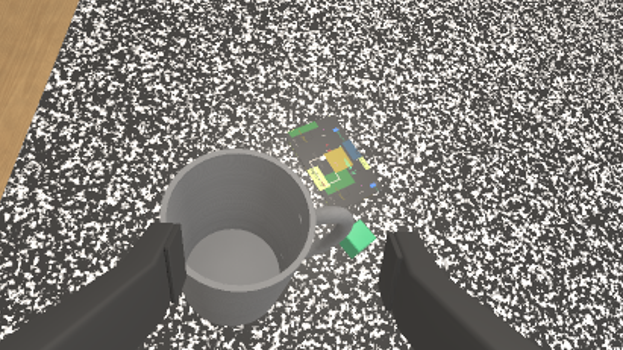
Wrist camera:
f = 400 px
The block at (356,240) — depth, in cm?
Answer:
30.6 centimetres
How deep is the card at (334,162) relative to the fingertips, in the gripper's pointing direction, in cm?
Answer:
22.1 centimetres
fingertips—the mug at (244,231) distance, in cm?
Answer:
18.1 centimetres
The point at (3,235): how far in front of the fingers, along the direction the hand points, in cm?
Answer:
12.9 centimetres
